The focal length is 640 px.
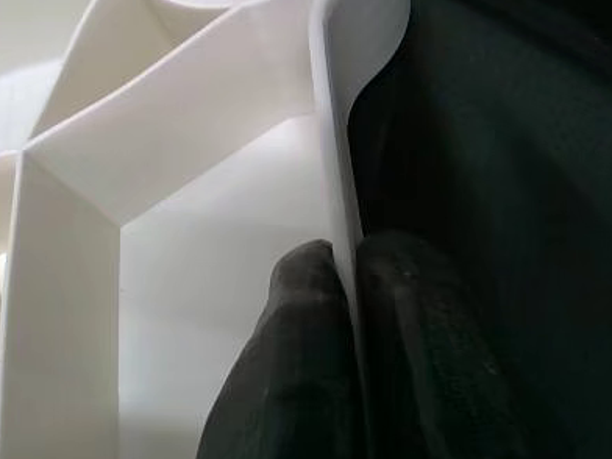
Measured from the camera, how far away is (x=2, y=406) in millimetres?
100

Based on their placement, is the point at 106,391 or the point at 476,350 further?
the point at 106,391

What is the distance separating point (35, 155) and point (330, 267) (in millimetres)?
76

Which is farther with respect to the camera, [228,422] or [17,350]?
[17,350]

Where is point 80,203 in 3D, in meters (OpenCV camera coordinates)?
(-0.048, -0.005, 0.134)

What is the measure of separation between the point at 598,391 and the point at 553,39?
6.3cm

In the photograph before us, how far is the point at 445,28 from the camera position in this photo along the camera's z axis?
12.3cm

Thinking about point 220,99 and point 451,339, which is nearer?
point 451,339

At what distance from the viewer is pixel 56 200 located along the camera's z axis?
12.8 cm

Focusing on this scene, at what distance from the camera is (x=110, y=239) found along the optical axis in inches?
5.51

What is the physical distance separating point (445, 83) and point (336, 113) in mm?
28

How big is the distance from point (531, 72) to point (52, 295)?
98 millimetres

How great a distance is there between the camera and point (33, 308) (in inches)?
4.49

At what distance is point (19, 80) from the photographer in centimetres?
17.2

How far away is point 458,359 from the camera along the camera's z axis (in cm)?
6.2

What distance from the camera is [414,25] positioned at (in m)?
0.124

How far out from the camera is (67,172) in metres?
0.130

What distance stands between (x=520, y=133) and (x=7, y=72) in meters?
0.138

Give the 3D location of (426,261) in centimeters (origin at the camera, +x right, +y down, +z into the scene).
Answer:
(1.5, 0.4, 7.7)

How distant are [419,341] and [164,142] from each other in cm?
8.5

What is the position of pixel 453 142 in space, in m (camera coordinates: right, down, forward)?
(0.027, -0.016, 0.116)
